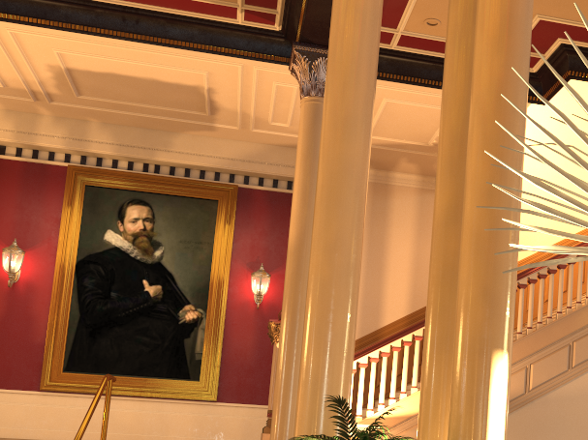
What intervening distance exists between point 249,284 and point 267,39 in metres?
4.96

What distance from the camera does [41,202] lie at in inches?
541

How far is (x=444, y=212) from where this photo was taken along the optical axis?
5761mm

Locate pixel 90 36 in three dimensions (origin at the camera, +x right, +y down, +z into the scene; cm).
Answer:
(-232, -209, 1075)

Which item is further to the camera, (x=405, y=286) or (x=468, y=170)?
(x=405, y=286)

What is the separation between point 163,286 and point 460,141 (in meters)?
8.48

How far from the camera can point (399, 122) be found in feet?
40.0

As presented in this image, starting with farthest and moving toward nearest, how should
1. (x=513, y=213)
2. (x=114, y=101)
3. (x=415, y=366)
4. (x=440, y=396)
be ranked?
(x=114, y=101) → (x=415, y=366) → (x=440, y=396) → (x=513, y=213)

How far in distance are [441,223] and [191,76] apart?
21.3 ft

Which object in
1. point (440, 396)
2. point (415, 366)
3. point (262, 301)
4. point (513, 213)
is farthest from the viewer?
point (262, 301)

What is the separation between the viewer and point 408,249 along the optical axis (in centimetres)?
1425

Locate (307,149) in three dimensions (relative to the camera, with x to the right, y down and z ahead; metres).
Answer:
(0.15, -0.73, 9.09)

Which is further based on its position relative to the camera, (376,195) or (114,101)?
(376,195)

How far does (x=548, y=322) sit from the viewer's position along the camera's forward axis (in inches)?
402

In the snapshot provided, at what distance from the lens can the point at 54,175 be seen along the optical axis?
13.9 metres

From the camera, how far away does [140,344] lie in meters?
13.3

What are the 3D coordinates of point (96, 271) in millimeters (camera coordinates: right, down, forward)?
(-2943, 818, 13543)

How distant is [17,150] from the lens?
13.9 m

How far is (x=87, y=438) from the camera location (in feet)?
42.4

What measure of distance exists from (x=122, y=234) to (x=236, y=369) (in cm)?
273

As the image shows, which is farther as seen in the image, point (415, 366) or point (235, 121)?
point (235, 121)

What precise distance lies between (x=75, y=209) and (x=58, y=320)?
172cm

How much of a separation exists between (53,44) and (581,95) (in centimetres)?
898
